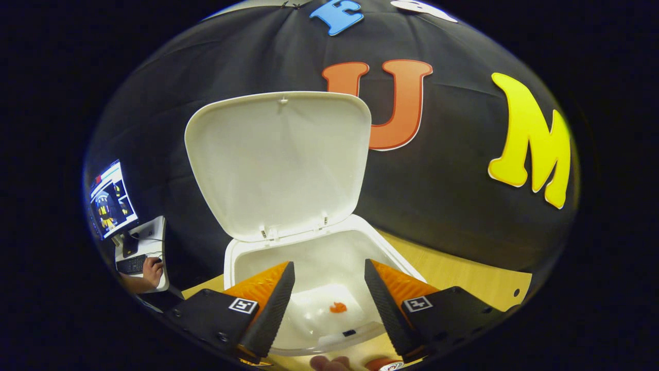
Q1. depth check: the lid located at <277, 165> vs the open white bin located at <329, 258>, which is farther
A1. the open white bin

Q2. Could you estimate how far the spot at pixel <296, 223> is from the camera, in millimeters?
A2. 217 mm

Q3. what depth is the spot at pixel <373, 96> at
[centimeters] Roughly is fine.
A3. 37 cm

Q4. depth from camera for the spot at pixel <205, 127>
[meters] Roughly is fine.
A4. 0.11 m

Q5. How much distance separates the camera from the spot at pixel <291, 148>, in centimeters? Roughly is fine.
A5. 16 cm

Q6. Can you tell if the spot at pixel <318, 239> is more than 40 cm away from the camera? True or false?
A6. false

